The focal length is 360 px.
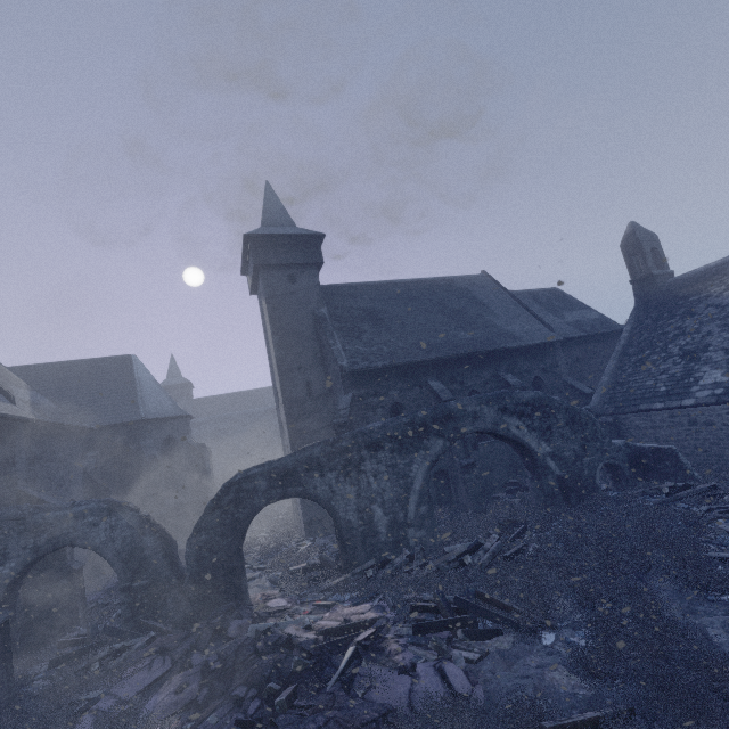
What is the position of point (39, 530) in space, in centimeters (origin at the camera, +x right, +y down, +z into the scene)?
(-935, 477, 1048)

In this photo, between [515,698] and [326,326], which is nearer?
[515,698]

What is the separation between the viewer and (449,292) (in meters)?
23.4

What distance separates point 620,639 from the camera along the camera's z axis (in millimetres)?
6086

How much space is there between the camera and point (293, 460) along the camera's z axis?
37.5 feet

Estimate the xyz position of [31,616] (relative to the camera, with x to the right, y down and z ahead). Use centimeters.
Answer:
(-1013, 767, 1109)

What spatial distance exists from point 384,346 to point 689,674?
14.4m

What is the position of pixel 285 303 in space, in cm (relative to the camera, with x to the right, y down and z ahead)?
(-415, -319, 1909)

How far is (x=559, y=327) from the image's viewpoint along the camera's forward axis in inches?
886

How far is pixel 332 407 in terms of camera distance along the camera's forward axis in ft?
60.8

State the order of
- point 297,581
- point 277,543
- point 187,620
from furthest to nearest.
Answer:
point 277,543 → point 297,581 → point 187,620

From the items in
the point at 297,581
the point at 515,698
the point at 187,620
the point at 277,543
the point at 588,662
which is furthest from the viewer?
the point at 277,543

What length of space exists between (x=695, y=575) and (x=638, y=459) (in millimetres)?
8075

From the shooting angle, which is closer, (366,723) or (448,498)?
(366,723)

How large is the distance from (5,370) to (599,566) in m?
24.1

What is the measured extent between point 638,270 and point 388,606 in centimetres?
2291

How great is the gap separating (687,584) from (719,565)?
1.17 meters

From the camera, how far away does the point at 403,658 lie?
713 centimetres

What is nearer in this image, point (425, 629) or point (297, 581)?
point (425, 629)

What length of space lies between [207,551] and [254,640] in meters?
3.32

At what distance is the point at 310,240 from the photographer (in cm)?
2031

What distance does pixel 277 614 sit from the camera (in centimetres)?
1005

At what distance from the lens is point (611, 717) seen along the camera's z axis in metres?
4.81
